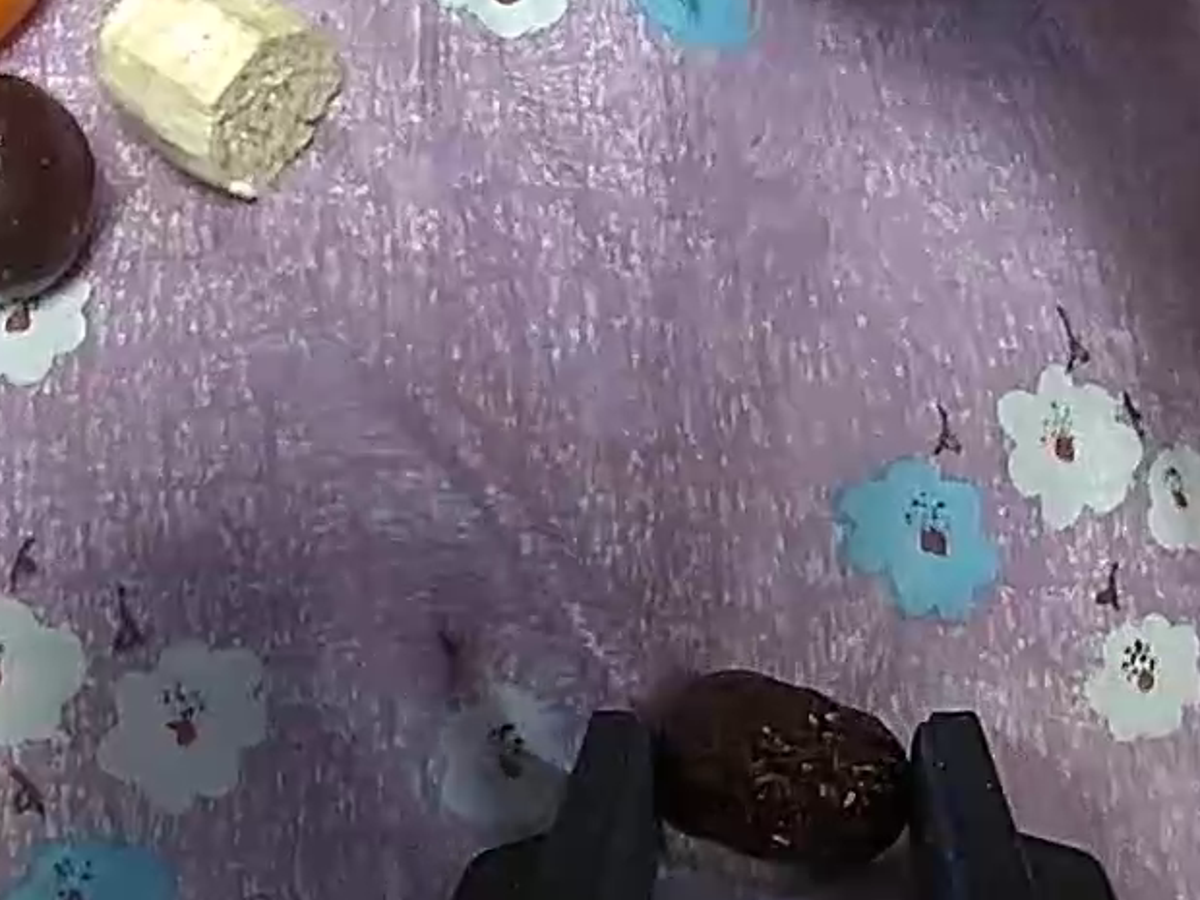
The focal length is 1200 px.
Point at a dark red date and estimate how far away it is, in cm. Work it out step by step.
Position in the image: (788, 769)
Endpoints: (755, 858), (802, 688)
Span in the image = √((802 − 755)² + (858 − 688)²) = 176 px
Physical span ≈ 1.9 cm
Depth = focal length × physical span / span in the image = 1200 × 1.9 / 176 = 13.0 cm
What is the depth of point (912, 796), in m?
0.120
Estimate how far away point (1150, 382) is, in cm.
18.3
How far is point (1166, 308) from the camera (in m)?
0.190
